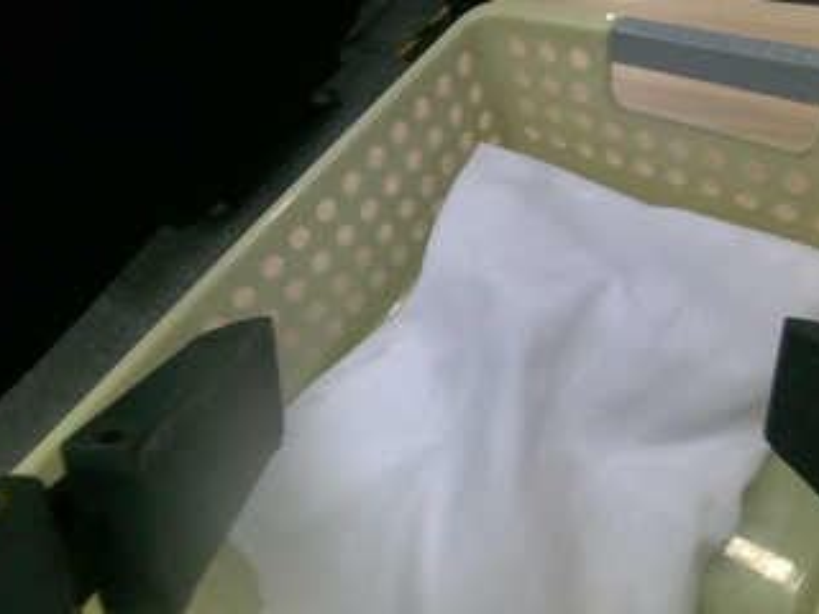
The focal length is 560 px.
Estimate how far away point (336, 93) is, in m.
1.56
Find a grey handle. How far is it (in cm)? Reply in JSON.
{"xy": [787, 70], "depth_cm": 17.6}
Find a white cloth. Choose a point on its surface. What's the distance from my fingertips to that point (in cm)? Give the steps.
Where the fingertips would meet: at (516, 349), depth ≈ 11.2 cm
White cloth: at (513, 466), depth ≈ 16.4 cm
Forward = object depth − fingertip depth = 16.4 − 11.2 = 5.2 cm
Right of the fingertips ≈ 0.3 cm
Down from the fingertips ≈ 3.9 cm
Straight-line distance = √(forward² + right² + down²) = √(5.2² + 0.3² + 3.9²) = 6.5 cm
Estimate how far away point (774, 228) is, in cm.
22.0
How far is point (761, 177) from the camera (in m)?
0.21
